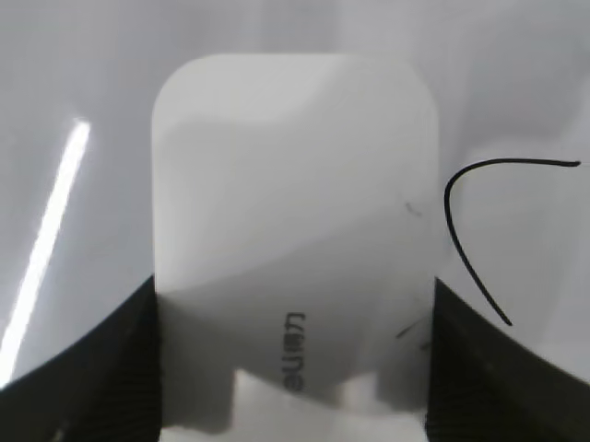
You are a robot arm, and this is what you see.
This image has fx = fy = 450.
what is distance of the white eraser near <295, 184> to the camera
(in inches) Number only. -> 3.7
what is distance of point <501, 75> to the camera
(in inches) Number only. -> 8.1
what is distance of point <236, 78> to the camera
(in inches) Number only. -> 3.7
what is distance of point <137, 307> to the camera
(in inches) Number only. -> 3.8
